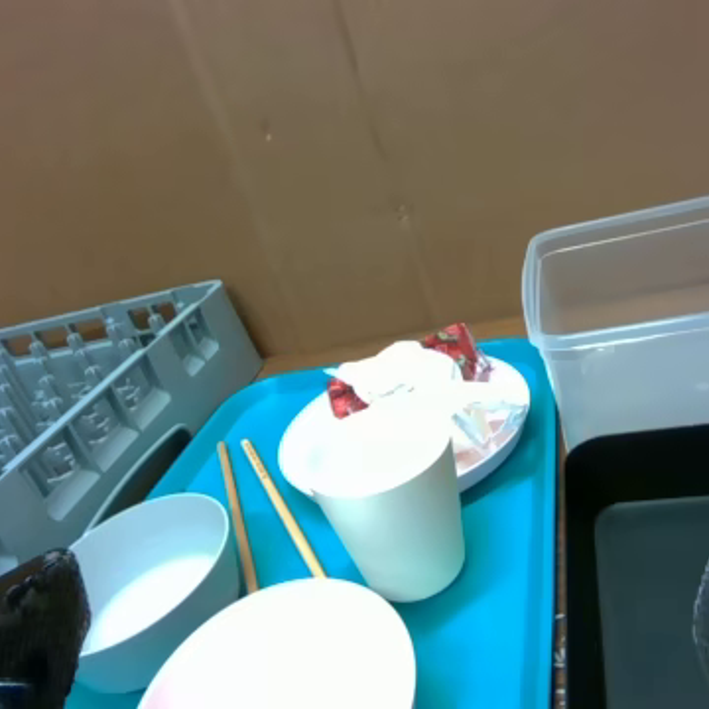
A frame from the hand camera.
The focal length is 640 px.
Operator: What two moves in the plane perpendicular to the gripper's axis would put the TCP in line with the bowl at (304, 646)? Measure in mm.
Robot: 42 to the left / 188 down
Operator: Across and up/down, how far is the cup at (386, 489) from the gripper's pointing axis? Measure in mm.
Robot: 2 to the left / 112 down
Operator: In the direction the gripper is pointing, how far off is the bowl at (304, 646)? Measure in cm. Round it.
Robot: 15
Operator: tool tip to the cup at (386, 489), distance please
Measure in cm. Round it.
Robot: 21
